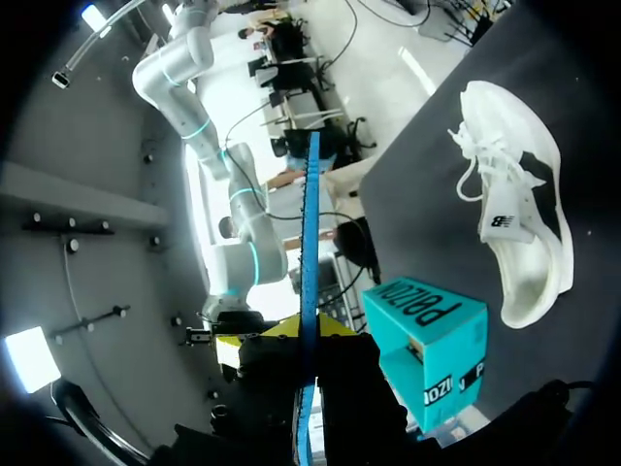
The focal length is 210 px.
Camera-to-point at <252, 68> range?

3.02 meters

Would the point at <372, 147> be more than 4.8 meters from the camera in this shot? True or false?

false

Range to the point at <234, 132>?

3.21 meters

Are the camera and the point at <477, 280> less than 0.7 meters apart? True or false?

true

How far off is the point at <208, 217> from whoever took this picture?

3.15 meters

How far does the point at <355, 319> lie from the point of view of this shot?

3.13 meters

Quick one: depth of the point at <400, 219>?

0.57 meters

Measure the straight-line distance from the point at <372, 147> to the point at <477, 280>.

2.18 meters

